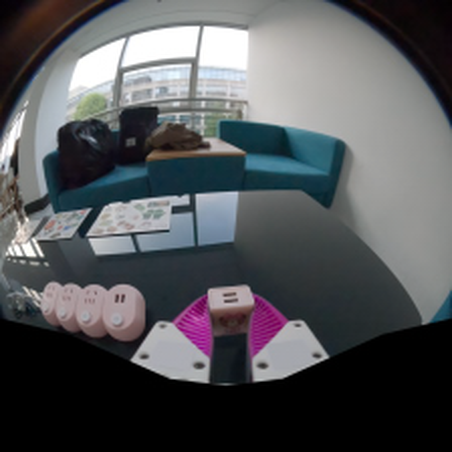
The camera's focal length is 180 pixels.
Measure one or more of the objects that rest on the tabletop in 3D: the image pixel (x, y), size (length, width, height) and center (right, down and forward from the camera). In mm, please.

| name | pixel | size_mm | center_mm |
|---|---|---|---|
| pink power socket | [124, 313] | [68, 54, 36] | [-119, 107, 166] |

